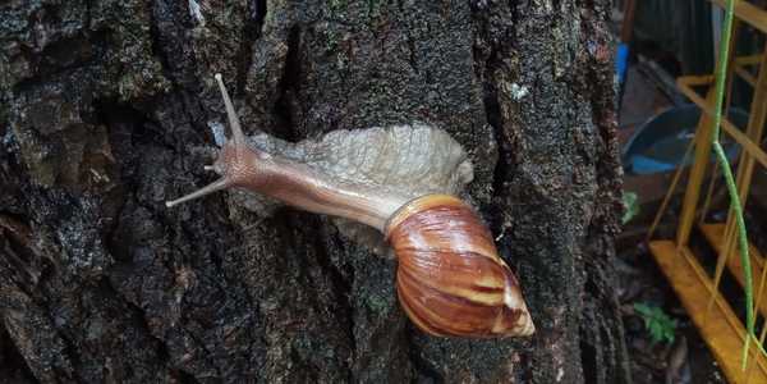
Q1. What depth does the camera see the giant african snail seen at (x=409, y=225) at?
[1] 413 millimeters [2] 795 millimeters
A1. 1

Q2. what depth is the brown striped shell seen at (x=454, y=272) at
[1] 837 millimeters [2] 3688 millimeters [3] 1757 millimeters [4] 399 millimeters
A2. 4

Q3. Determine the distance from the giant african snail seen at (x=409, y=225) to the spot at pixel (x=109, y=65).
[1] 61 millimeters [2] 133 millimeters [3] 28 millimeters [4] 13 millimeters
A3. 2

